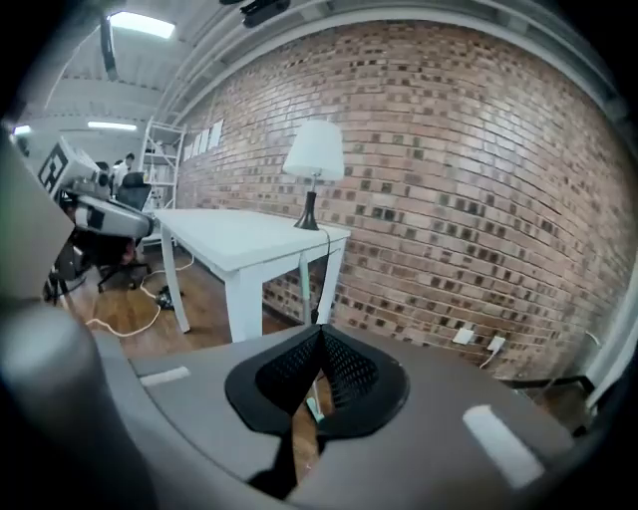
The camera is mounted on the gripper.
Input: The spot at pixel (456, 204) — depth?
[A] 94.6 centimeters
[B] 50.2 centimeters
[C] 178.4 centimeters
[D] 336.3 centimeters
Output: [B]
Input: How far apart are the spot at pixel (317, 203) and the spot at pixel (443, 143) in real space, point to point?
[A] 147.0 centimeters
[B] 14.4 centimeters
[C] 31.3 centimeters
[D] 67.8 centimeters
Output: [D]
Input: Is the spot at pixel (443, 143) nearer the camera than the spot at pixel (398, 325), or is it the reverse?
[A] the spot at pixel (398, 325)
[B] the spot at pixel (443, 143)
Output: [B]
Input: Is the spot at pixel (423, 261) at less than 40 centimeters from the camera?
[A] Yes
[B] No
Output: [B]
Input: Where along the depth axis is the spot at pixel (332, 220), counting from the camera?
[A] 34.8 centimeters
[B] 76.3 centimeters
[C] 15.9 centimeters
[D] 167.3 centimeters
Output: [B]
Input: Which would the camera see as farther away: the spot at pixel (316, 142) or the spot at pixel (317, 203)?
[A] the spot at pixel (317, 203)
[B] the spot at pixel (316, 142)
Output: [A]
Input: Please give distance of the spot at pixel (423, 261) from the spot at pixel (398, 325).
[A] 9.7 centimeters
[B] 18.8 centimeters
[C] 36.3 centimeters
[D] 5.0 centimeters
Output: [C]
